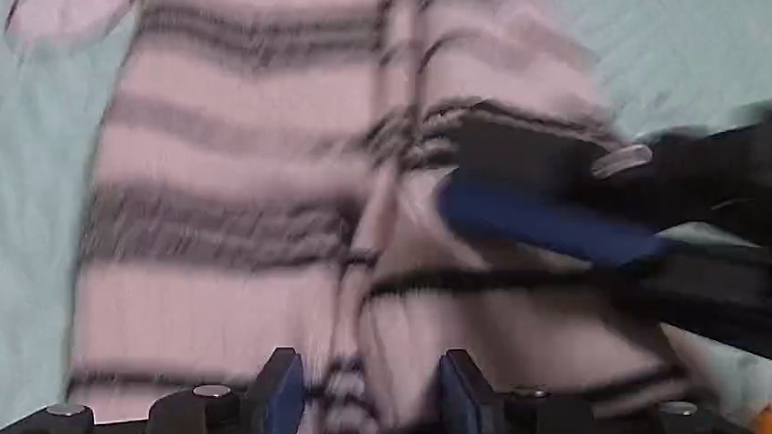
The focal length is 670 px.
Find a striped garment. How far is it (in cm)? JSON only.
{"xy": [322, 32], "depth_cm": 23.5}
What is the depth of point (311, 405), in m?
0.150
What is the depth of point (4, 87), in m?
0.192
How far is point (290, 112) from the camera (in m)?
0.205
